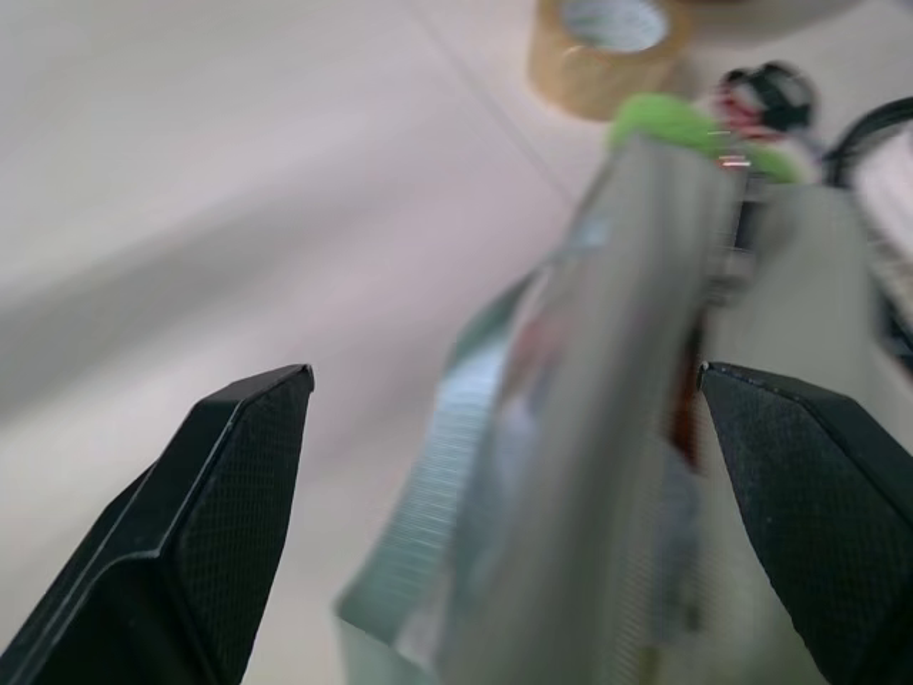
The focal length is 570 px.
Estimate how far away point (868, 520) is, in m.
0.063
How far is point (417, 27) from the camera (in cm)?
41.8
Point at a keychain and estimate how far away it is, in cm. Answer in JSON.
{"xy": [768, 100], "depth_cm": 39.8}
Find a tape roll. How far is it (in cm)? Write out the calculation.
Pixel: (607, 43)
Opposite edges: (529, 60), (678, 60)
Span in the image = 678 - 529 = 149 px
Actual span ≈ 9.8 cm
Distance from the camera = focal length · actual span / span in the image = 570 · 9.8 / 149 = 37.5 cm
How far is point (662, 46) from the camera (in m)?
0.368
